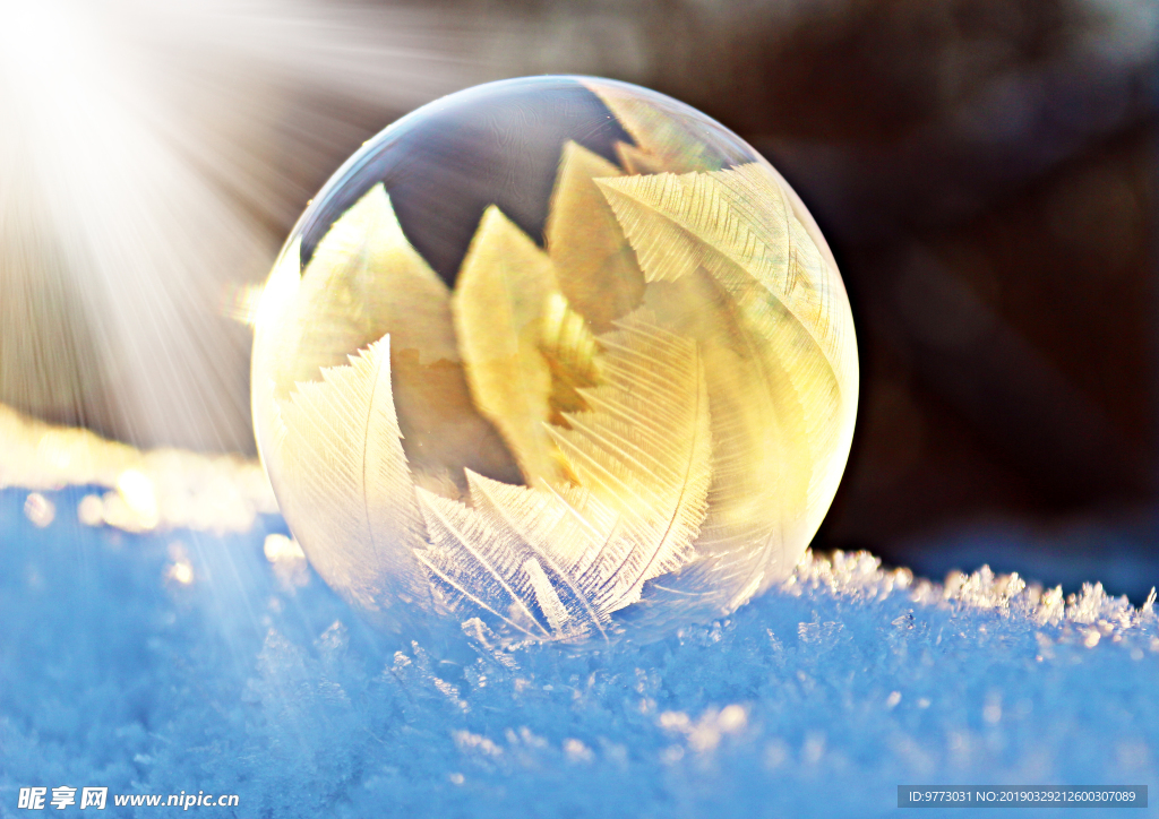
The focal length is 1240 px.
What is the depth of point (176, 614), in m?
0.156
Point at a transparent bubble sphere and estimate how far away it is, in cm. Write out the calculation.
Location: (554, 369)
Edge pixels: (252, 391), (851, 345)
Apparent size = sqrt((851 - 252)**2 + (391 - 345)**2) = 601 px
True size ~ 5.9 cm
Depth = focal length * true size / apparent size = 1240 * 5.9 / 601 = 12.2 cm
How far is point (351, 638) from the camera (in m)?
0.146
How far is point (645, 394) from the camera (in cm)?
11.8
